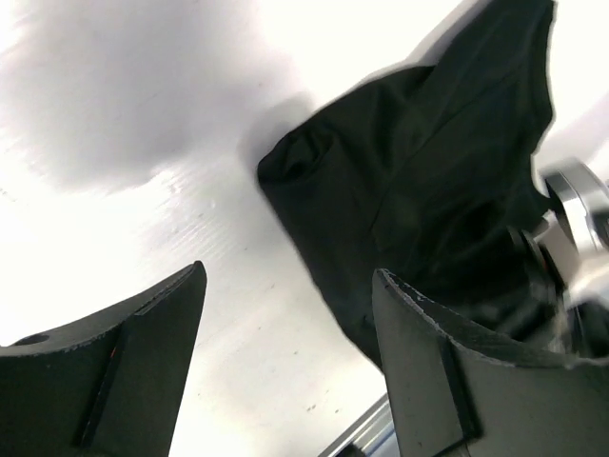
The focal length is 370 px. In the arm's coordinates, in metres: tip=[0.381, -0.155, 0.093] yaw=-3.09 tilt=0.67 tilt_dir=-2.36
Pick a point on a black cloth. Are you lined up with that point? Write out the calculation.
Black cloth: at (404, 178)
Going straight down, the gripper lands at: (221, 206)
Gap right in the image ≈ 0.138 m
Gap up in the image ≈ -0.004 m
Image right, in the arm's axes = (cos(yaw), sin(yaw)) = (cos(-3.09), sin(-3.09)) = (-0.999, -0.052)
Image up, in the arm's axes = (-sin(yaw), cos(yaw)) = (0.052, -0.999)
Move = gap right × image right + gap up × image up = 0.138 × (-0.999, -0.052) + (-0.004) × (0.052, -0.999) = (-0.138, -0.003) m
Goal = tip + move = (0.381, -0.155) + (-0.138, -0.003) = (0.243, -0.158) m
Distance to move = √((-0.138)² + (-0.003)²) = 0.138 m
Lined up (within 0.02 m)? 0.138 ≥ 0.02, so no
